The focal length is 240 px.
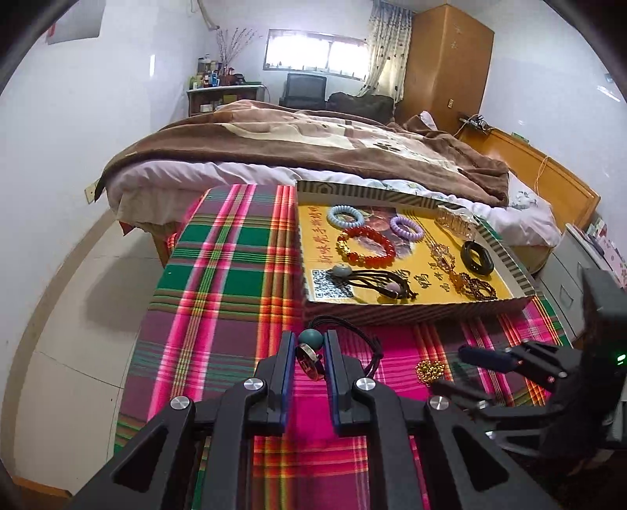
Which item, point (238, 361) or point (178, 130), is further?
point (178, 130)

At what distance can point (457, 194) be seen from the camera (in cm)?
71.5

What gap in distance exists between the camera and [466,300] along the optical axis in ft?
0.813

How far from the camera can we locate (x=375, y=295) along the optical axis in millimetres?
236

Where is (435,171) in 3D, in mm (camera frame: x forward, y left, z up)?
(870, -539, 444)

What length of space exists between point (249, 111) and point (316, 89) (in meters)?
1.728

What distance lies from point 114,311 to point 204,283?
2.805 feet

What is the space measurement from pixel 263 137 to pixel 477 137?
6.289ft

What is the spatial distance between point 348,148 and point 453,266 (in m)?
0.707

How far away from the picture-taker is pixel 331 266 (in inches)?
10.19

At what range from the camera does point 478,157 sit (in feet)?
3.702

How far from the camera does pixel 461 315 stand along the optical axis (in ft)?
0.709

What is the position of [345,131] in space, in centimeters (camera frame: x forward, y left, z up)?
(105.7, -17.5, 72.2)

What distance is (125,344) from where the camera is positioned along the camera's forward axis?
0.644m

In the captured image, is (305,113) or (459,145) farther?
(305,113)

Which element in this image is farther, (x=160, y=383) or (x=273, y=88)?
(x=273, y=88)

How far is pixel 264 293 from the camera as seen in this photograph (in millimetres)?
224
